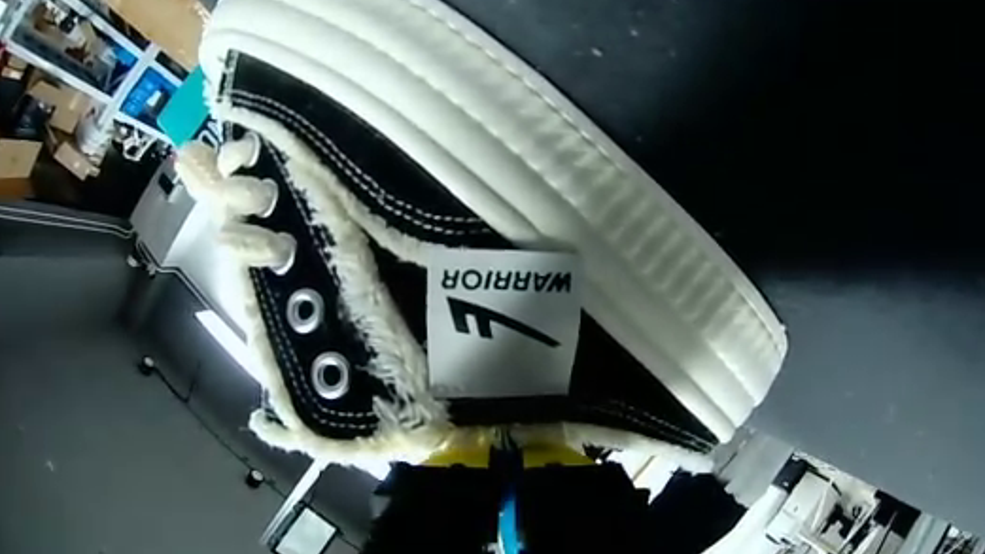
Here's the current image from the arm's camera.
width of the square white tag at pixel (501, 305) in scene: 0.036m
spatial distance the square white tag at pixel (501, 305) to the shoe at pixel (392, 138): 0.047m
